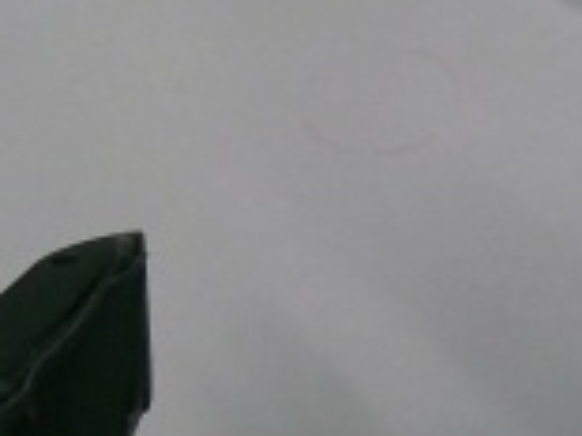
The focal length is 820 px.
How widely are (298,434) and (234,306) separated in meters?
0.032

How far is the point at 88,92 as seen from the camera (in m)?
0.220

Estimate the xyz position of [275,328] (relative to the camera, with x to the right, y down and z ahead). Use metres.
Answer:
(-0.003, 0.022, 0.160)

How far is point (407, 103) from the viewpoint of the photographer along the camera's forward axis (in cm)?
19.6

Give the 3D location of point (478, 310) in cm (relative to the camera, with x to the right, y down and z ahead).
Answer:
(3.6, 1.8, 15.4)

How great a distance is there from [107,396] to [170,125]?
0.129 m

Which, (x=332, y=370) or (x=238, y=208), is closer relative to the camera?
(x=332, y=370)

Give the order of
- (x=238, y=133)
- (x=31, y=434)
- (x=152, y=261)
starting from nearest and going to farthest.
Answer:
1. (x=31, y=434)
2. (x=152, y=261)
3. (x=238, y=133)

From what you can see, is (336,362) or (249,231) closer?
(336,362)

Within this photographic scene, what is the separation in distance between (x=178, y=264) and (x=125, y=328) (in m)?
0.088

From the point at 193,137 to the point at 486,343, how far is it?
3.54 inches

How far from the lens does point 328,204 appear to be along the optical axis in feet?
0.587

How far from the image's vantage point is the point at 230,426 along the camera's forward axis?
148 mm

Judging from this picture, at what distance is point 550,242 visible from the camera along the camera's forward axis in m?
0.162

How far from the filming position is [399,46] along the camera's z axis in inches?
8.29

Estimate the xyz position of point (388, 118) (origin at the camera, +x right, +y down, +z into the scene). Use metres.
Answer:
(0.024, -0.024, 0.194)

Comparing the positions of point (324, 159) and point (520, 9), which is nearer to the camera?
point (324, 159)

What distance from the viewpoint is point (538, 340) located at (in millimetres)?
148

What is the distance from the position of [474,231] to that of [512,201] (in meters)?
0.011

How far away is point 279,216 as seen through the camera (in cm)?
17.9

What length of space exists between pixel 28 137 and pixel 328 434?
11.5cm

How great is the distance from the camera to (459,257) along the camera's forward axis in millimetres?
164

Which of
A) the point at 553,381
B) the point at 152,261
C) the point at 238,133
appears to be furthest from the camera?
the point at 238,133
